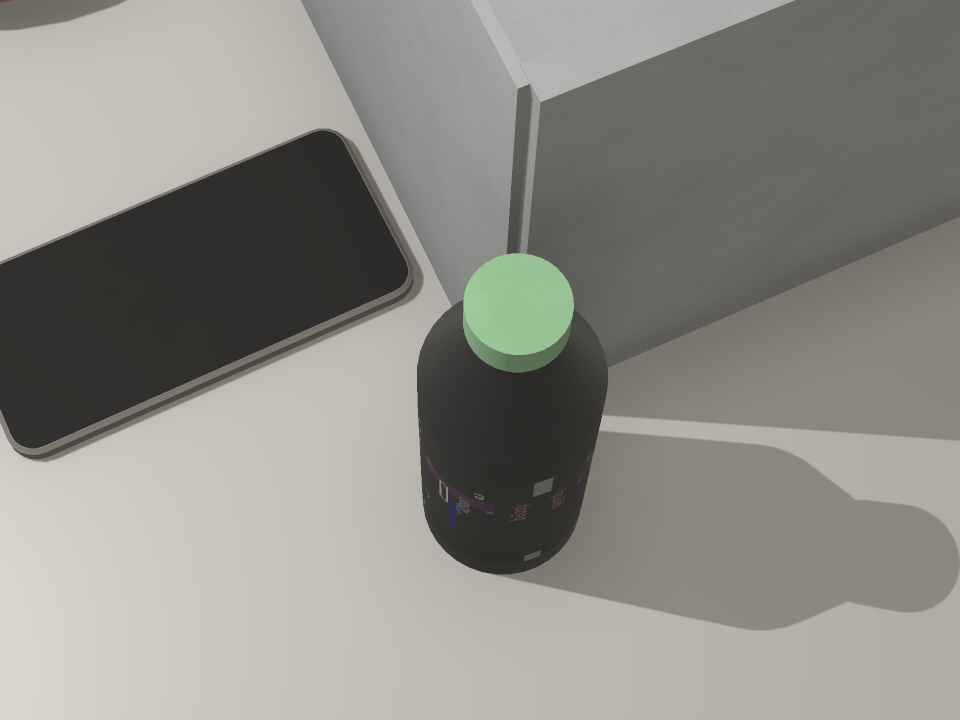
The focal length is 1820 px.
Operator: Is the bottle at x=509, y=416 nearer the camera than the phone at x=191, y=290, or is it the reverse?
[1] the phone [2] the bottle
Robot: [2] the bottle
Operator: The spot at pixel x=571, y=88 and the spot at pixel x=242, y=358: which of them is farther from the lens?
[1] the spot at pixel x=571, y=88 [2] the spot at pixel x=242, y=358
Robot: [2] the spot at pixel x=242, y=358
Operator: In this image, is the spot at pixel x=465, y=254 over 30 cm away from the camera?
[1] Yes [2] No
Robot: [1] Yes
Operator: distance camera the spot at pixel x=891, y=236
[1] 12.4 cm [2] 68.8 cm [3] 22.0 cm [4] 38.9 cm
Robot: [2] 68.8 cm
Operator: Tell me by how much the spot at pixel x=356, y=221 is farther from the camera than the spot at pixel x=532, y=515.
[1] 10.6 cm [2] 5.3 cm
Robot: [1] 10.6 cm
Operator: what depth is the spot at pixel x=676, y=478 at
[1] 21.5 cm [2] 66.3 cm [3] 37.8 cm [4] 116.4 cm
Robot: [2] 66.3 cm
